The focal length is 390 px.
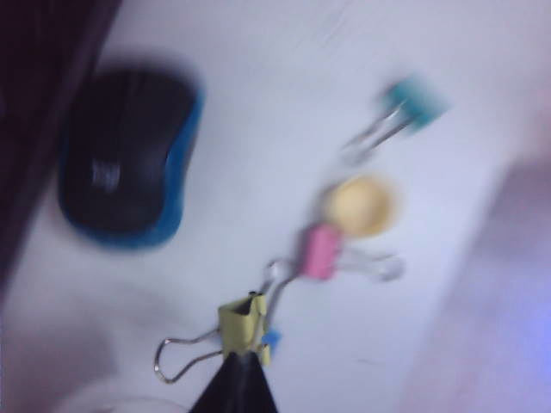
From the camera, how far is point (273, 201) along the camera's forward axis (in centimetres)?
19.6

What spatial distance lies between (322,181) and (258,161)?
0.112 ft

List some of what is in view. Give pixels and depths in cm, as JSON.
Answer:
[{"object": "pale-yellow clip", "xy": [241, 322], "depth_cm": 11.3}]

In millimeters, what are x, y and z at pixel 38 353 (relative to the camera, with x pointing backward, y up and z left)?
(-184, -69, 115)

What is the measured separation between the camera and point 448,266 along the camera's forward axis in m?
0.197

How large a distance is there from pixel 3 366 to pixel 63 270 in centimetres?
5.2

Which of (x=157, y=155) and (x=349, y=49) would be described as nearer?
(x=157, y=155)

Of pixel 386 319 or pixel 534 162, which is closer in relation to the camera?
pixel 386 319

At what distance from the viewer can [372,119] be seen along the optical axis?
203 millimetres

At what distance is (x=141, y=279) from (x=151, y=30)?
128 millimetres

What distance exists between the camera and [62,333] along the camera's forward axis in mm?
186

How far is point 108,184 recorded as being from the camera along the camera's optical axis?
0.157 meters

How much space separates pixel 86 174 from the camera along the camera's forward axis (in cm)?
15.8

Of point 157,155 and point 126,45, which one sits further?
point 126,45

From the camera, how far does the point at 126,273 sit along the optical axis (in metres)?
0.190

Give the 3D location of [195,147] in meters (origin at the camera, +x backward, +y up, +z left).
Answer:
(-0.198, 0.031, 0.045)

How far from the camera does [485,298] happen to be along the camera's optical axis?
0.251m

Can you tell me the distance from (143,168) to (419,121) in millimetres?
134
